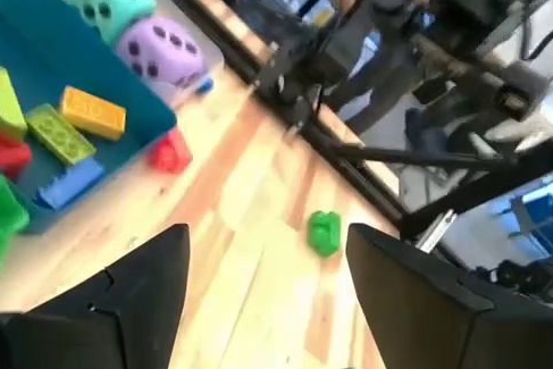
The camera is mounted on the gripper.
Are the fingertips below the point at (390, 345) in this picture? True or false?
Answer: False
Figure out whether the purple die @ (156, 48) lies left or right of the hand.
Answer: Left
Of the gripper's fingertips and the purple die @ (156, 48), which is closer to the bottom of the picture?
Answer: The gripper's fingertips
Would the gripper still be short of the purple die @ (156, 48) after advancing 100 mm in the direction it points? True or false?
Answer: True
